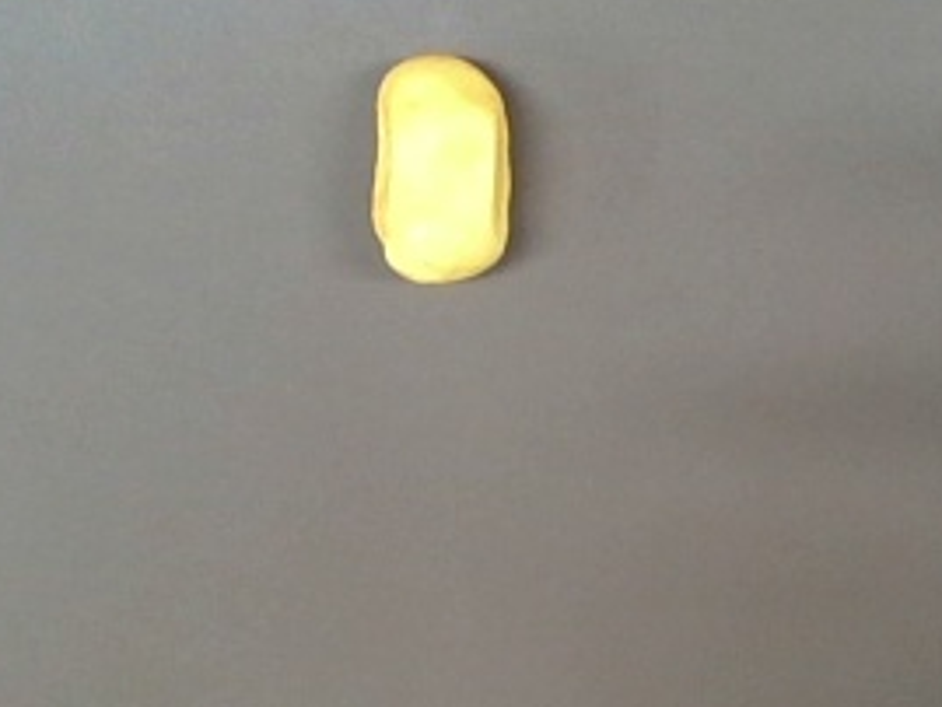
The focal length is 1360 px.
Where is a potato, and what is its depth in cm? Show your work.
Pixel: (439, 166)
Edge pixels: (442, 57), (442, 281)
Span in the image = 281 - 57 = 224 px
Physical span ≈ 9.0 cm
Depth = focal length * physical span / span in the image = 1360 * 9.0 / 224 = 54.6 cm
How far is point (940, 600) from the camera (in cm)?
63.6
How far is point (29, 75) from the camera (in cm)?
58.2
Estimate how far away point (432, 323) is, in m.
0.608
